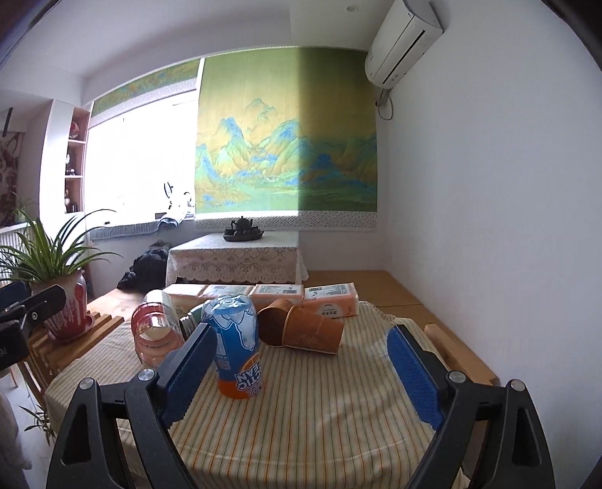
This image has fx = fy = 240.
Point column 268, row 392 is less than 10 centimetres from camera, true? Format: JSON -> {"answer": false}
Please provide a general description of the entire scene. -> The photograph shows a bright indoor room in which several household items, including a drink container, cups and packages, are gathered on a cloth-covered table between dark gripper fingers. A potted plant stands on the left, and a smaller covered table holding a dark teapot is visible in the background. Behind it are a window and a green landscape-printed blind, with a white air conditioner mounted high on the right.
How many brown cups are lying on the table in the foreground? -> Two brown cups.
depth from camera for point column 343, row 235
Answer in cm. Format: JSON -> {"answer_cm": 183.4}
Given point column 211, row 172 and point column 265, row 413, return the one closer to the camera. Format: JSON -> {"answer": "point column 265, row 413"}
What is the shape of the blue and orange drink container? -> Cylindrical.
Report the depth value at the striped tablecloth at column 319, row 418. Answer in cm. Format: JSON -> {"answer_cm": 21.5}
